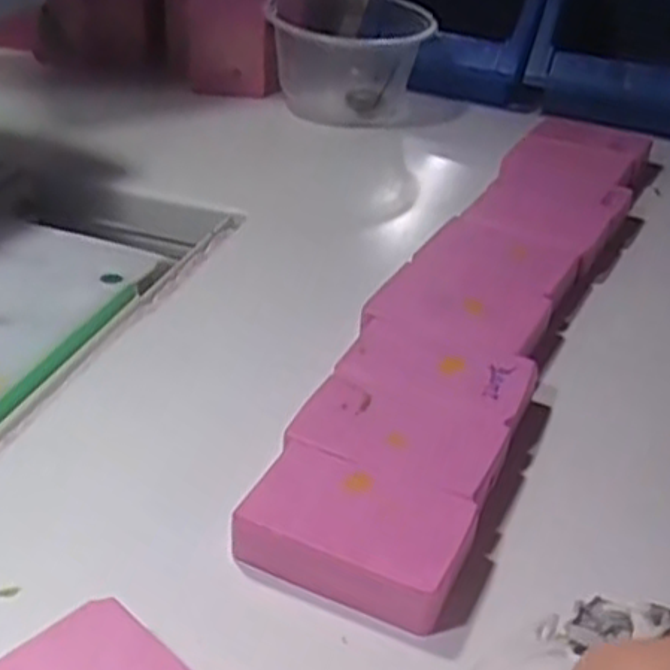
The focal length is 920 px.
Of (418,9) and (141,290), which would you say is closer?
(141,290)

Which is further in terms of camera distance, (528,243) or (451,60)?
(451,60)

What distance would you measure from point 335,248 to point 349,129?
80mm

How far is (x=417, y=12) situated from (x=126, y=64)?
8.49 inches

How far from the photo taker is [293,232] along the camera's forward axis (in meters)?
0.644

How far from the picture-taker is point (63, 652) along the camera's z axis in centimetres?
23.5

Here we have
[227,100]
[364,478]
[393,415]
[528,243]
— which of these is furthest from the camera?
[227,100]

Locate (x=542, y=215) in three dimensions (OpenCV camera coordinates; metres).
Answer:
(0.106, -0.061, 0.477)

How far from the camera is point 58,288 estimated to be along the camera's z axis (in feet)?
1.327

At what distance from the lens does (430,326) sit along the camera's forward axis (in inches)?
15.21

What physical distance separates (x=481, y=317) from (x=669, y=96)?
298 millimetres

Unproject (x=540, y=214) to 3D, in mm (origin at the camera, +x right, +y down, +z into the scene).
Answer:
(106, -62, 479)

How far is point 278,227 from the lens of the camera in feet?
2.121

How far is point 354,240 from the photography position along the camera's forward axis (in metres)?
0.629

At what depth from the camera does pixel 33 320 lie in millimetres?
383

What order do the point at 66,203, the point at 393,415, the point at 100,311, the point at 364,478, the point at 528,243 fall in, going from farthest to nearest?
the point at 66,203 → the point at 528,243 → the point at 100,311 → the point at 393,415 → the point at 364,478

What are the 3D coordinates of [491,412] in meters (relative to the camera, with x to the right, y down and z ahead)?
(0.057, 0.029, 0.337)

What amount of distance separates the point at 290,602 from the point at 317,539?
0.023 metres

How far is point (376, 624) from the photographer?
0.273 meters

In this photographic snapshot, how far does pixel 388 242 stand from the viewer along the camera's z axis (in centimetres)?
61.7

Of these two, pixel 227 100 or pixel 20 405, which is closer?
pixel 20 405

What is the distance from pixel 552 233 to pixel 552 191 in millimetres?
47

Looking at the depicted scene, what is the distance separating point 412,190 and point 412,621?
1.239 feet
